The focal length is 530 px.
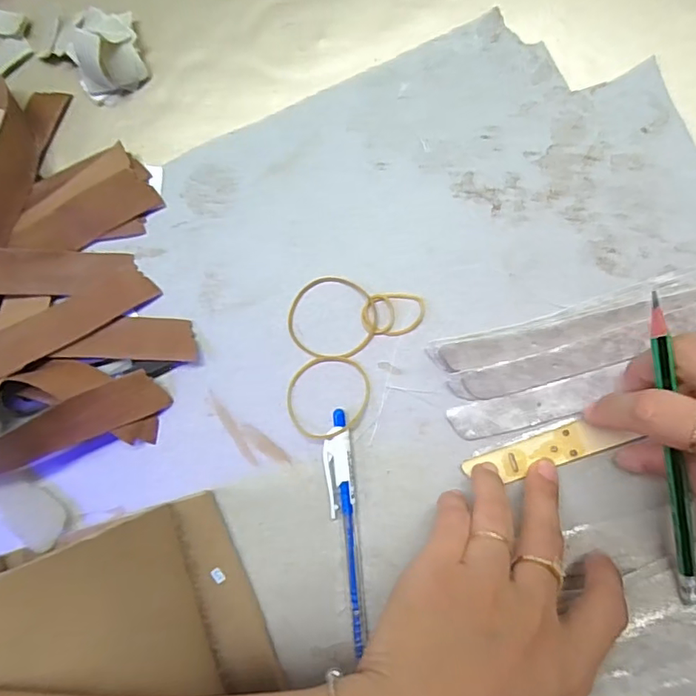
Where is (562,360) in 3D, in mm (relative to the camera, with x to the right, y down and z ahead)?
(108, 7, 268)

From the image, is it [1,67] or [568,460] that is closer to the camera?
[568,460]

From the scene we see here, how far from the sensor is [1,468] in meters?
0.268

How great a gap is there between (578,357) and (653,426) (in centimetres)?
6.0

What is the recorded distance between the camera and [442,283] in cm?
28.4

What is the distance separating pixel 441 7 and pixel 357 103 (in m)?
0.069

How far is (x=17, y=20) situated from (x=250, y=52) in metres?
0.139

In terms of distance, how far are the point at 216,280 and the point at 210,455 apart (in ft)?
0.318

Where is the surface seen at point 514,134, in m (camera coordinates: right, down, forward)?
(0.089, -0.114, 0.284)

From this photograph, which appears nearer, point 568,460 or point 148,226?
point 568,460

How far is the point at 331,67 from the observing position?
0.298m

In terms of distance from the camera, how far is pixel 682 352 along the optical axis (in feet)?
0.722

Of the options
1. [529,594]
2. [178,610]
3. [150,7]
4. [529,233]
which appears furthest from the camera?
[150,7]

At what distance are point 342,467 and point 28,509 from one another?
0.556 ft

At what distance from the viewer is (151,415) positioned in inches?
11.50

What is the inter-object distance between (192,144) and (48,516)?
222 mm

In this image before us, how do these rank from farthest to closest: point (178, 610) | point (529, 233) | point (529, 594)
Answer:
1. point (529, 233)
2. point (178, 610)
3. point (529, 594)

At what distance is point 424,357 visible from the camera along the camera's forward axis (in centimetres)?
28.3

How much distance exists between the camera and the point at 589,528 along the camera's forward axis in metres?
0.267

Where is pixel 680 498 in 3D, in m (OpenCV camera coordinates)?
(0.147, 0.067, 0.235)

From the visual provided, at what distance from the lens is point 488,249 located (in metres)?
0.282

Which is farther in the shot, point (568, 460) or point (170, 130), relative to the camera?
point (170, 130)

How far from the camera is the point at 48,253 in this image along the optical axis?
29.7cm
